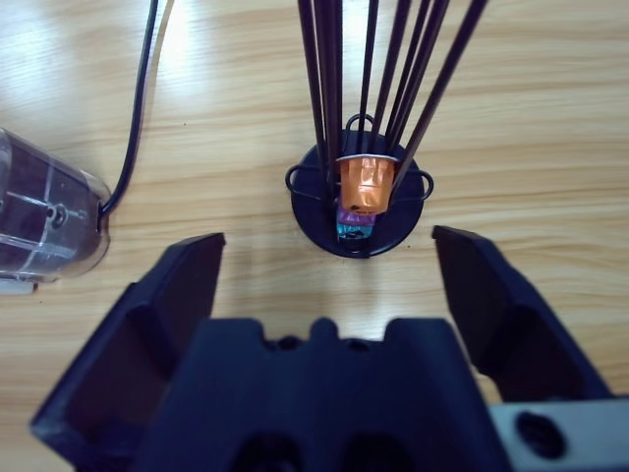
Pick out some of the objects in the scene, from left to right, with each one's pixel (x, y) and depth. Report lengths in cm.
1. clear plastic container: [50, 230], 19.9 cm
2. orange coffee capsule: [367, 180], 15.1 cm

